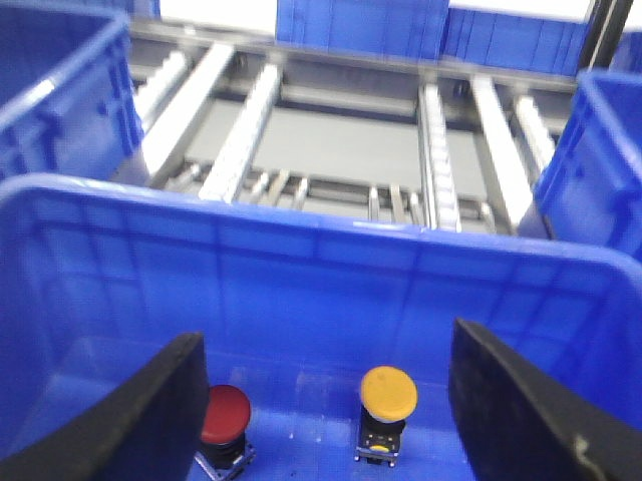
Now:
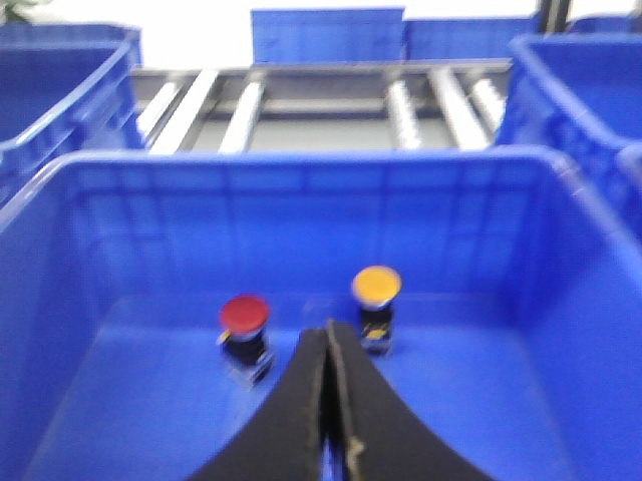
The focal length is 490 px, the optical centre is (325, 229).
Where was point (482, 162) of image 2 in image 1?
[542, 260]
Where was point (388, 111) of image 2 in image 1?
[420, 118]
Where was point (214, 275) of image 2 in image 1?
[193, 328]
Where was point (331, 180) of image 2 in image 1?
[350, 253]
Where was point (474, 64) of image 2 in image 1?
[519, 77]
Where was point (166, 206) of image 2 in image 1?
[141, 252]
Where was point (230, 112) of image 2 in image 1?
[244, 94]
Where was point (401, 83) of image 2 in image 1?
[438, 88]
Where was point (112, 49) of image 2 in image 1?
[109, 19]
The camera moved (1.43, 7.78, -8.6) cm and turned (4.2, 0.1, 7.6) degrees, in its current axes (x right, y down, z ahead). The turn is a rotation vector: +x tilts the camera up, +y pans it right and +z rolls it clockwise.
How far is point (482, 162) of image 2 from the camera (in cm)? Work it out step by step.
Match in image 1: (542, 260)
Lens distortion: small
Without the rotation = (542, 260) rotated by (-4.2, -0.1, -7.6) degrees = (547, 267)
Parallax in y = 267 - 162 = 105 px
Pixels from centre = 267 - 229 = 38 px
Depth = (focal length * move down - pixels from centre * move ahead) / parallax = (490 * 7.78 - 38 * (-8.6)) / 105 = (3812.2 - (-326.8)) / 105 = 4139 / 105 = 39.4 cm
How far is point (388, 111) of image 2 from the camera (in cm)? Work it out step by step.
Match in image 1: (420, 118)
Lens distortion: small
Without the rotation = (420, 118) rotated by (-4.2, -0.1, -7.6) degrees = (405, 144)
Parallax in y = 144 - 111 = 33 px
Pixels from centre = 144 - 229 = -85 px
Depth = (focal length * move down - pixels from centre * move ahead) / parallax = (490 * 7.78 - (-85) * (-8.6)) / 33 = (3812.2 - 731) / 33 = 3081.2 / 33 = 93.4 cm
